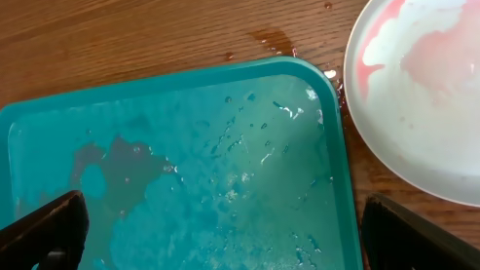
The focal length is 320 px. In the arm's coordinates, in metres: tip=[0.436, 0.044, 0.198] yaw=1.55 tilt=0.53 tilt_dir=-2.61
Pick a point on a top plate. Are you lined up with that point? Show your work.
Top plate: pixel (455, 65)
Going straight down, the gripper lands at: (289, 134)
Gap right in the image ≈ 0.129 m
Gap up in the image ≈ 0.060 m
Image right, in the arm's axes = (cos(yaw), sin(yaw)) = (cos(1.55), sin(1.55)) = (0.021, 1.000)
Image up, in the arm's axes = (-sin(yaw), cos(yaw)) = (-1.000, 0.021)
Move = gap right × image right + gap up × image up = 0.129 × (0.021, 1.000) + 0.060 × (-1.000, 0.021) = (-0.057, 0.130) m
New position = tip + move = (0.436, 0.044) + (-0.057, 0.130) = (0.379, 0.174) m
Length of the move = √((-0.057)² + 0.130²) = 0.142 m
Lined up (within 0.02 m)? 0.142 ≥ 0.02, so no
